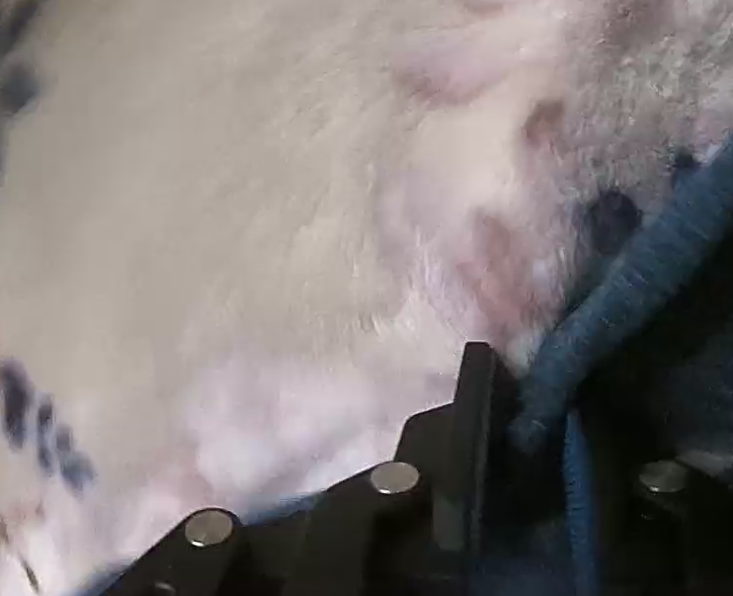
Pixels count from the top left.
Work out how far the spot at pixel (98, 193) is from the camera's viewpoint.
12.7 cm

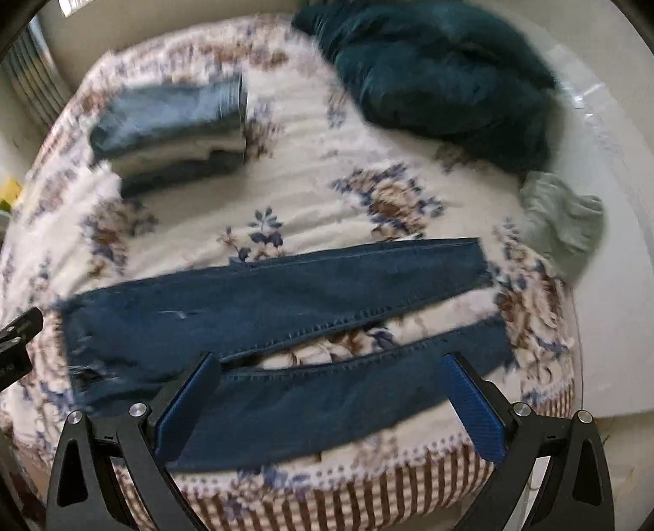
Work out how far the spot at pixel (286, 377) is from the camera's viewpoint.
26.4 cm

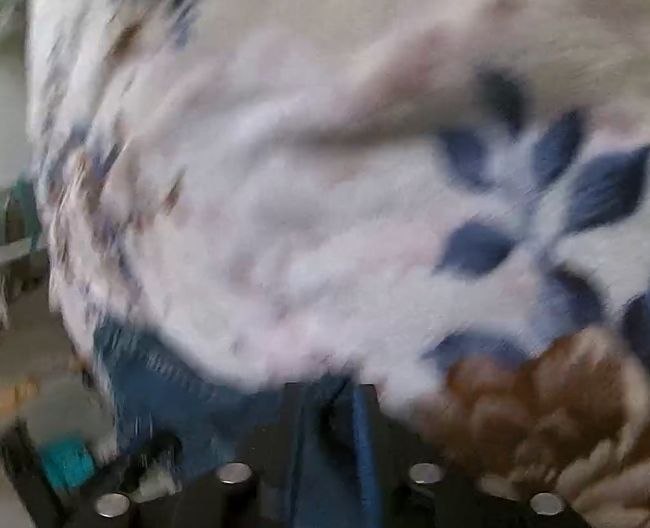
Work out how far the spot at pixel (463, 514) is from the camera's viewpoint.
5.9 cm

